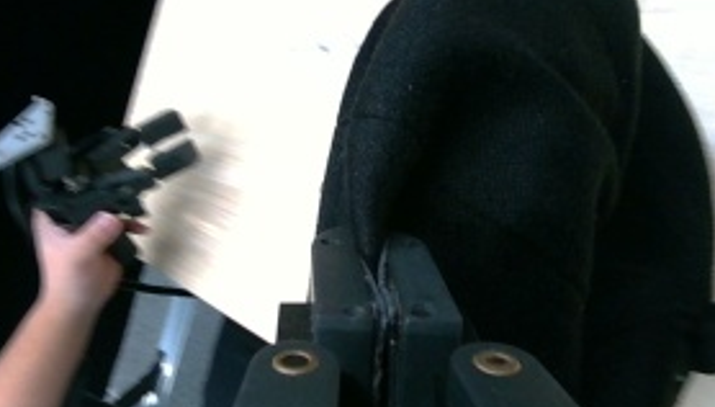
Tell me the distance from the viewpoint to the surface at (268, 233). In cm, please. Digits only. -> 46.1
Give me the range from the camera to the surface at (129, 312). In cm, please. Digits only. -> 177.0
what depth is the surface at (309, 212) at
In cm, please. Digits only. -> 43.3
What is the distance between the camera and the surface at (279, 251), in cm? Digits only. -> 44.9
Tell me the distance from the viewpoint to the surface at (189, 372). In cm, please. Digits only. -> 165.6
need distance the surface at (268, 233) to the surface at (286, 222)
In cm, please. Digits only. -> 2.2
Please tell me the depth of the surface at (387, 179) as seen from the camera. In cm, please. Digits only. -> 11.1
